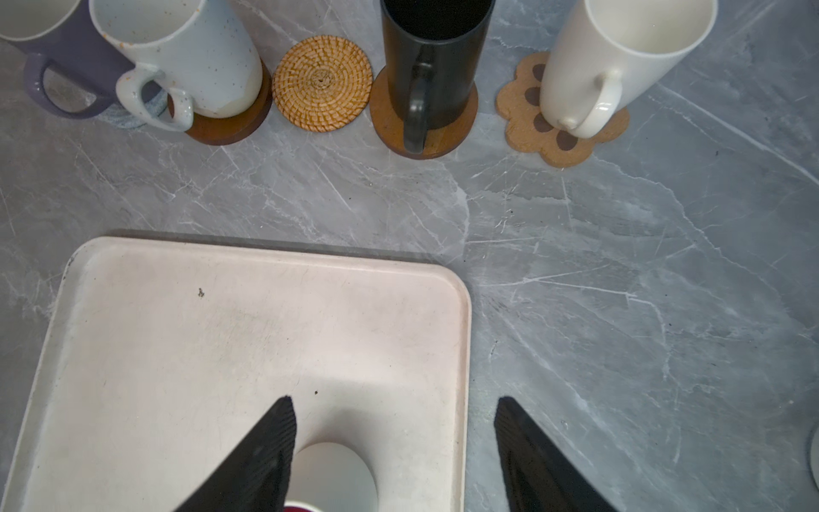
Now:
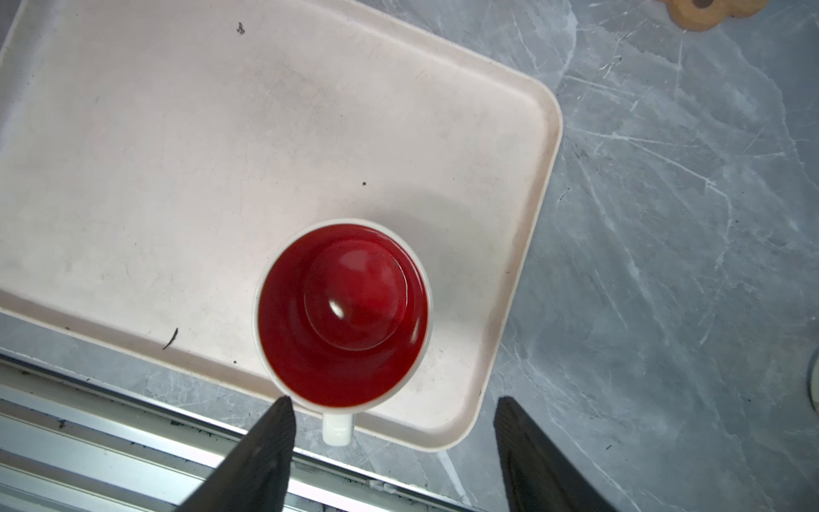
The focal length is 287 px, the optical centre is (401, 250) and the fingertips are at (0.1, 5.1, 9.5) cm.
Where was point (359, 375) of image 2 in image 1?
out of view
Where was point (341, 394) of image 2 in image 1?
out of view
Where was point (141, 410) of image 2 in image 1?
out of view
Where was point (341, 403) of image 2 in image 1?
out of view
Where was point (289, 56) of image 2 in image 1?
[240, 303]
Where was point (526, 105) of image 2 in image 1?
[438, 281]
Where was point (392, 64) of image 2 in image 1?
[320, 282]
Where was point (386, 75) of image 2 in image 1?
[317, 293]
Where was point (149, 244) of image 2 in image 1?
[153, 496]
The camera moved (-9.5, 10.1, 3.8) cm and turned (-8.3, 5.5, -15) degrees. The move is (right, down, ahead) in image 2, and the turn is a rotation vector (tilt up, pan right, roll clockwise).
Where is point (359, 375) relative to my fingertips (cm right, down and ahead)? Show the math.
In image 1: out of view, so can't triangulate
Depth by eye ~ 16.9 cm
Right of the camera ~ -2.4 cm
Down from the camera ~ 6.9 cm
From the fingertips = (right, down, depth) - fingertips = (-2.4, 6.9, 16.9) - (0.1, 5.1, 9.5) = (-2.5, 1.8, 7.4) cm
Is that point where the fingertips would close? no
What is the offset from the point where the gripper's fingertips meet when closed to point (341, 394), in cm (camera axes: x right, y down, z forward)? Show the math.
In image 1: out of view, so can't triangulate
Depth by eye ~ 14.5 cm
Right of the camera ~ -3.0 cm
Down from the camera ~ 6.8 cm
From the fingertips = (right, down, depth) - fingertips = (-3.0, 6.8, 14.5) - (0.1, 5.1, 9.5) = (-3.1, 1.7, 5.0) cm
Is that point where the fingertips would close? no
